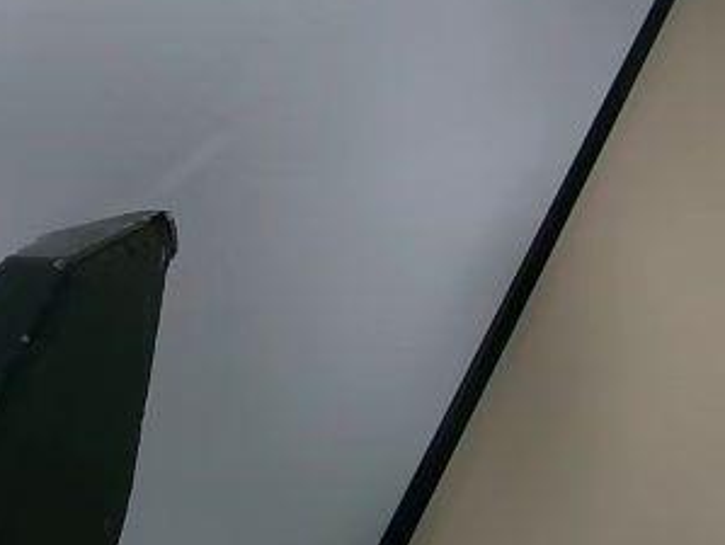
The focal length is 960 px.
> depth of point x=335, y=49
A rough figure will do. Spell it out.
Sixteen centimetres
> Calculate the distance from point x=335, y=49 to point x=488, y=270. A rough figure will do. Spell it out.
Five centimetres
> which is nearer, point x=231, y=83 or point x=486, y=337
Point x=231, y=83
> Determine the distance from point x=638, y=122 to point x=532, y=117. A rough figure will do. Spell it out.
Three centimetres
> Is the separation between point x=648, y=10 and the camera under 10 centimetres?
No
